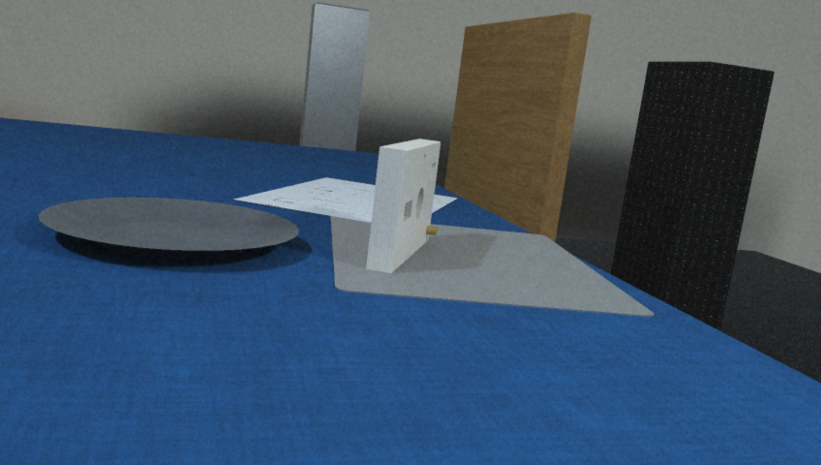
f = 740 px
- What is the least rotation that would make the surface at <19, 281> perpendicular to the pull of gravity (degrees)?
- About 0 deg
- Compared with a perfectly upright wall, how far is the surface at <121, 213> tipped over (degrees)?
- About 71 deg
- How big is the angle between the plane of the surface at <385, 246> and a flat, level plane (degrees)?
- About 90 deg
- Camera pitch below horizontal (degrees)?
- About 11 deg
